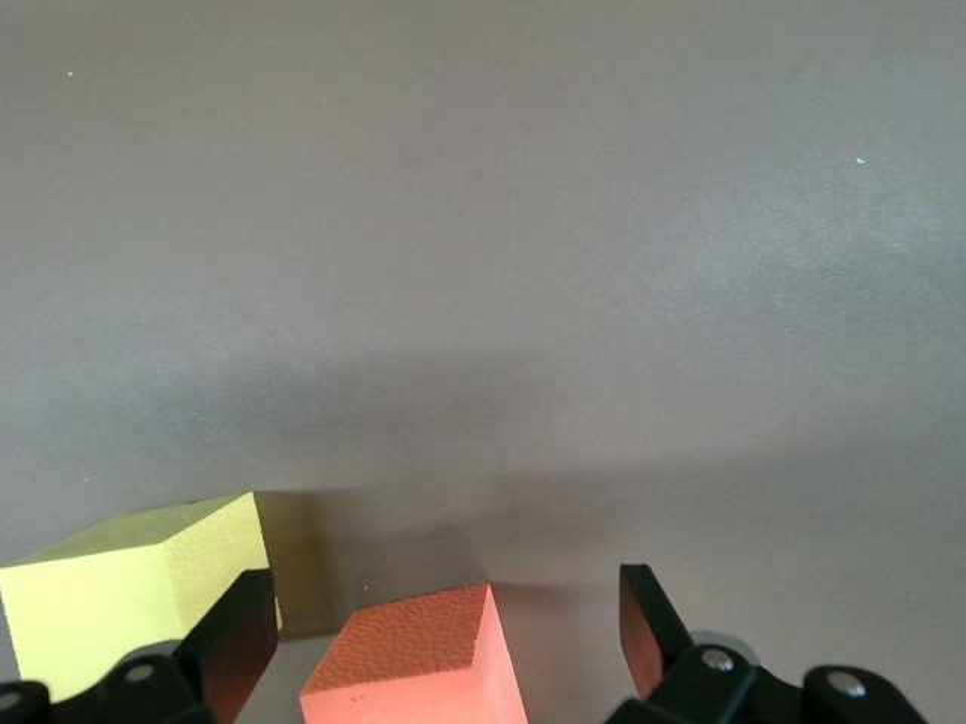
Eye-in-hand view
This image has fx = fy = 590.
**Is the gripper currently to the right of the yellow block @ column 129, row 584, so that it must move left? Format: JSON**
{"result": true}

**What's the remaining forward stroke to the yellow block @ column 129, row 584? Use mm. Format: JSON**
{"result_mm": 25}

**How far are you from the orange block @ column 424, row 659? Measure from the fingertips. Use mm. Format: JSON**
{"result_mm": 52}

